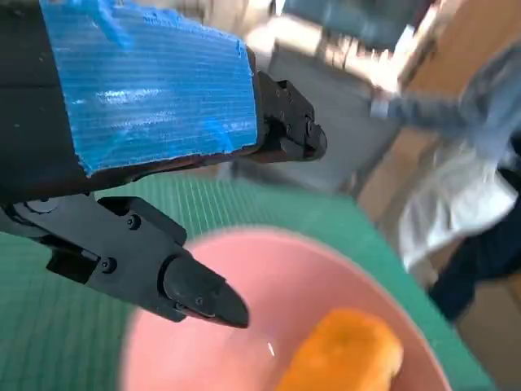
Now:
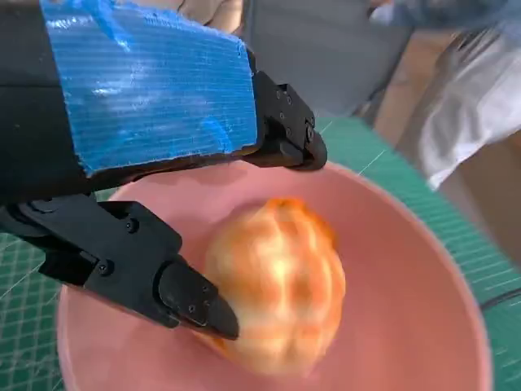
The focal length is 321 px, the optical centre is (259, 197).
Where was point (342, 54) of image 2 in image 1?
[338, 133]
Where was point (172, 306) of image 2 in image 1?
on the gripper
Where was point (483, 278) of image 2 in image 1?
[455, 370]
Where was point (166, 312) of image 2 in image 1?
on the gripper
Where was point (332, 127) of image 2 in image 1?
[330, 205]
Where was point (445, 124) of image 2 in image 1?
[423, 211]
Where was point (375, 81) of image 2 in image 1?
[364, 161]
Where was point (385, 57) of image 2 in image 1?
[376, 142]
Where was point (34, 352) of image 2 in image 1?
out of view
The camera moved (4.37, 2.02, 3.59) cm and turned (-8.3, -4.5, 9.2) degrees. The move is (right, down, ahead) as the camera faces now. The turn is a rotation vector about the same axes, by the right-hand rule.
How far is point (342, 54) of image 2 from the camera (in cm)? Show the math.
Match in image 1: (338, 133)
Lens distortion: small
With the camera's turn undone = (338, 133) rotated by (8.3, 4.5, -9.2) degrees = (353, 66)
Parallax in y = 66 - 54 = 12 px
Pixels from centre = 66 - 197 = -131 px
Depth = (focal length * move down - pixels from centre * move ahead) / parallax = (321 * 2.02 - (-131) * 3.59) / 12 = (648.42 - (-470.29)) / 12 = 1118.71 / 12 = 93.2 cm
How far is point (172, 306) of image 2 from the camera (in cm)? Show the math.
Match in image 1: it moves with the camera, so can't triangulate
Depth by eye ~ 8.7 cm
